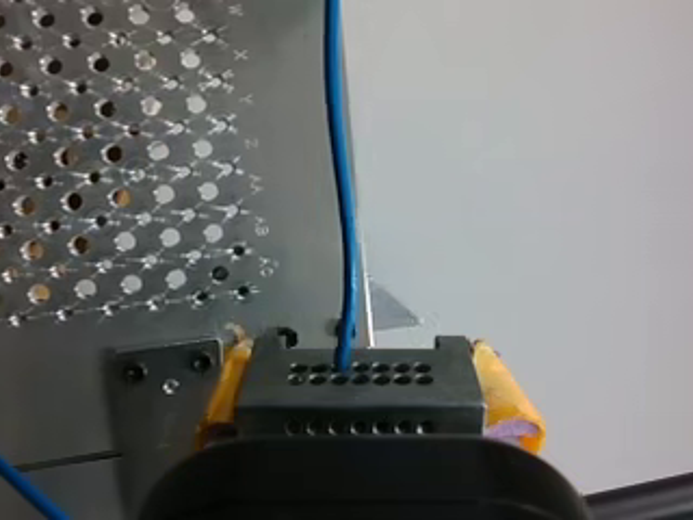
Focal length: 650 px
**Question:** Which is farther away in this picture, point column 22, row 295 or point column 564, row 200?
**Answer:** point column 564, row 200

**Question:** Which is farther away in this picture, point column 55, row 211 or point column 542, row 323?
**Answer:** point column 542, row 323

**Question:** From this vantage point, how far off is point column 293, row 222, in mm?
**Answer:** approx. 318 millimeters

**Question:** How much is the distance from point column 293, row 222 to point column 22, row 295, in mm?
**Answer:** approx. 127 millimeters

